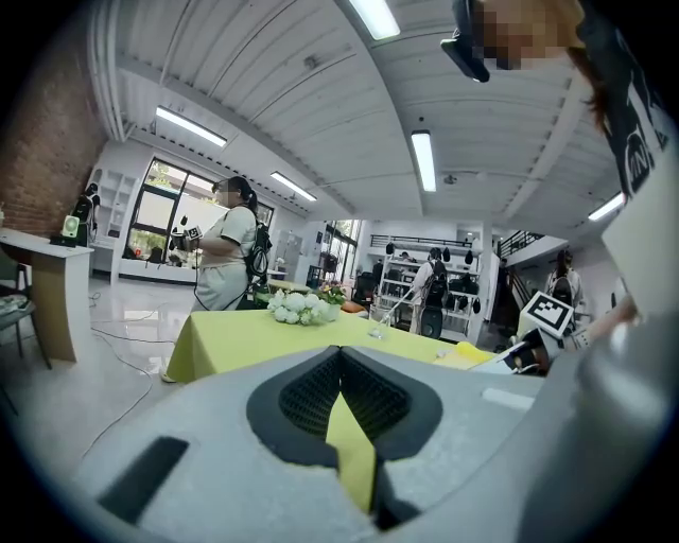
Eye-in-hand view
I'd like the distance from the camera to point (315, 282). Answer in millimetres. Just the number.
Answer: 5409
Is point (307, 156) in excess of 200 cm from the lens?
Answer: Yes
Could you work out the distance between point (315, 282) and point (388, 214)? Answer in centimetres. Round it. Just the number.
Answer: 317
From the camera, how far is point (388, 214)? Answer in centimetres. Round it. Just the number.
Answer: 407
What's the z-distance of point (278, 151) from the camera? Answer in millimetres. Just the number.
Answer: 2315
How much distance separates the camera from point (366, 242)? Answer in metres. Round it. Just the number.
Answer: 5.18
